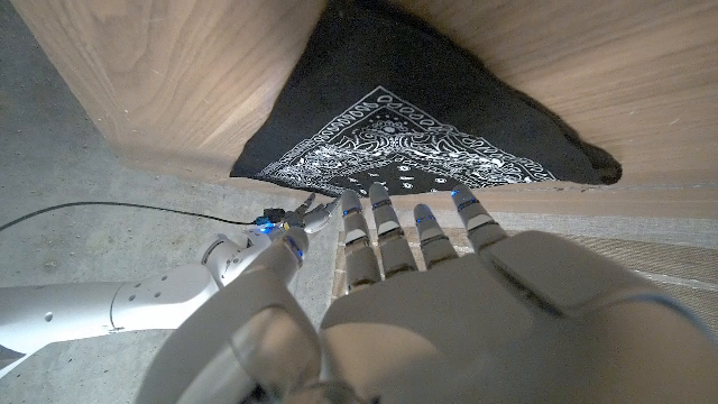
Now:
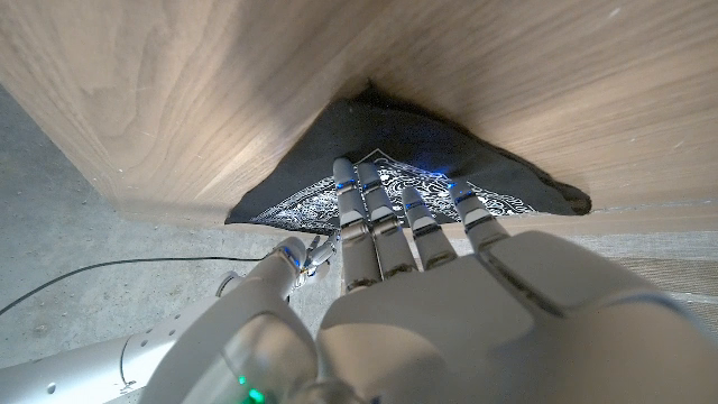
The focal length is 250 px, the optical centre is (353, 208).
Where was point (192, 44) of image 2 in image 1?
out of view
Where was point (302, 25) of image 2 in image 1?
out of view
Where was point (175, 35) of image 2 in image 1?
out of view
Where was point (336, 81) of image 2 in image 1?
out of view
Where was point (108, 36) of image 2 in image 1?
out of view
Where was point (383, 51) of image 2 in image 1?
out of view
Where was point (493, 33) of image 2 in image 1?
out of view
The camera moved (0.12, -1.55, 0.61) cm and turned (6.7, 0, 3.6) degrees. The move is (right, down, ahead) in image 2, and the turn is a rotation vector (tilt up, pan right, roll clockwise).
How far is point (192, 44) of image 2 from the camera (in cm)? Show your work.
Same point in image 1: out of view, so can't triangulate
Estimated depth ≈ 7.5 cm
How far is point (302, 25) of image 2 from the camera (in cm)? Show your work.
Same point in image 1: out of view, so can't triangulate
Estimated depth ≈ 6.7 cm
